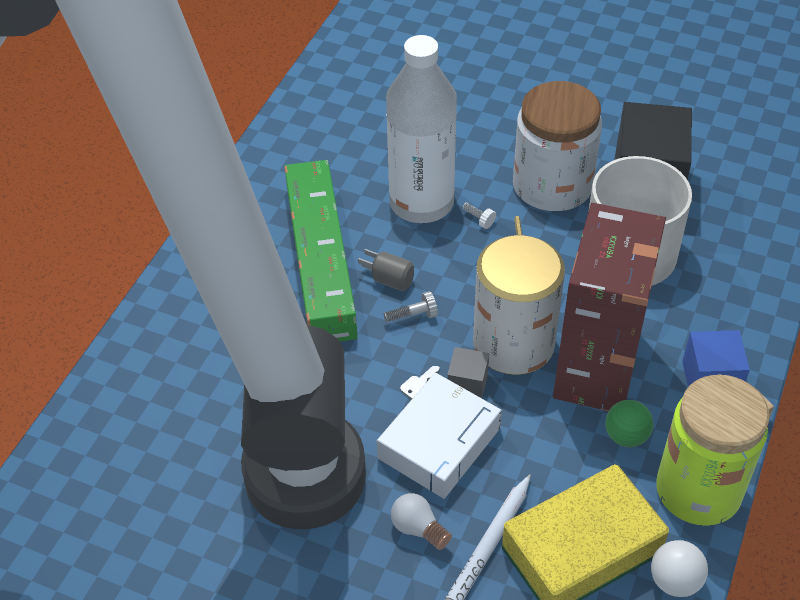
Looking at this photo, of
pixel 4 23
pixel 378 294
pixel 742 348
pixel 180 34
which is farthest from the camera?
pixel 378 294

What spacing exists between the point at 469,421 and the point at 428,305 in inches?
5.43

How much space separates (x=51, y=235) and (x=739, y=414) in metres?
1.46

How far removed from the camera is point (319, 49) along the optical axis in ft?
4.54

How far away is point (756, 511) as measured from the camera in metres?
1.72

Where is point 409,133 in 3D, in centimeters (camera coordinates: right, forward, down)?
(0.9, 112.0, -15.2)

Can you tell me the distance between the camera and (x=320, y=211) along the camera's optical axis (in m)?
1.17

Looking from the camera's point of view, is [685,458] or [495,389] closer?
[685,458]

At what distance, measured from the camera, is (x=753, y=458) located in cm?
92.0

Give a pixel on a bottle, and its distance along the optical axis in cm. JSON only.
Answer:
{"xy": [421, 135], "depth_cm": 111.9}

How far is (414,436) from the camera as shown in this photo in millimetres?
1015

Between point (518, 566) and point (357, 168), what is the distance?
0.48 meters

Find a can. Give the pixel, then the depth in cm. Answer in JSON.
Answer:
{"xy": [517, 303], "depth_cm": 100.9}

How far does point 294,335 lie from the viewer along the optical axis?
851mm

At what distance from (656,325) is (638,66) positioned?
1.202 ft

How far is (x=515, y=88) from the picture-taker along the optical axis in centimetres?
133.5

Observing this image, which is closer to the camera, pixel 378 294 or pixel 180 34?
pixel 180 34

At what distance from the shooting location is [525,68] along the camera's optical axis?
1.36m

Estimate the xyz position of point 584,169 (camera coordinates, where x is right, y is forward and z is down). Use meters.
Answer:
(0.177, 1.175, -0.125)
